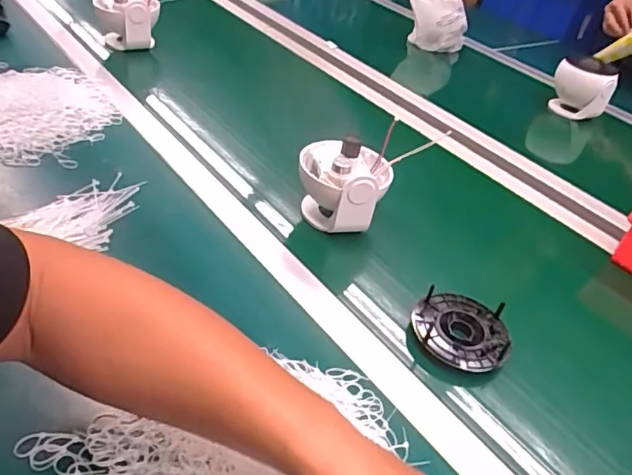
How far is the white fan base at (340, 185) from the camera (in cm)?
67.4
